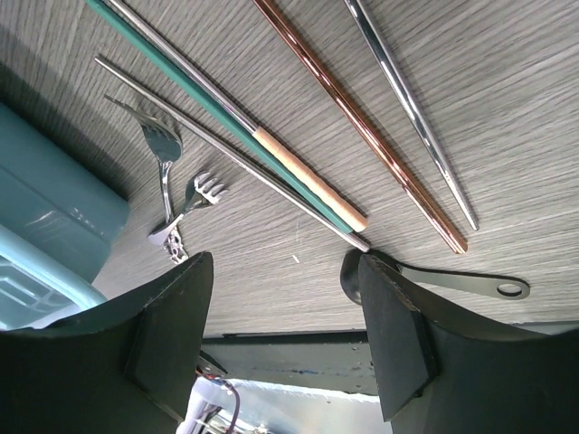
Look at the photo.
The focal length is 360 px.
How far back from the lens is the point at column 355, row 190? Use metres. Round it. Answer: 0.19 metres
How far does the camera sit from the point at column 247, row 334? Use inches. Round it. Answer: 17 inches
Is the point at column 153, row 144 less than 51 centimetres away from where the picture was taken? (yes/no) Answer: yes
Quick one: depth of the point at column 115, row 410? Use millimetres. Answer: 71 millimetres
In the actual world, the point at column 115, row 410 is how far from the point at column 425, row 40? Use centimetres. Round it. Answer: 14 centimetres
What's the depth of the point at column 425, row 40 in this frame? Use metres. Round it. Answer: 0.12 metres
